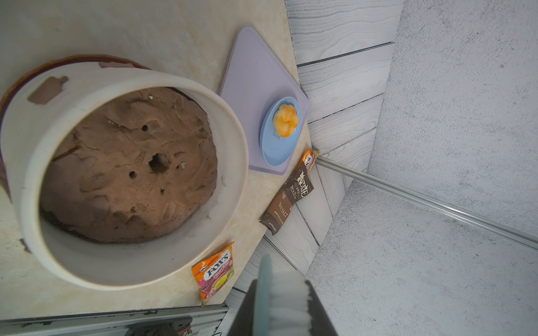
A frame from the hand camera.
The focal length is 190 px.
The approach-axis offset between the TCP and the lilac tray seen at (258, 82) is 44 centimetres.
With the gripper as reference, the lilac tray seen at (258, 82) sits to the left.
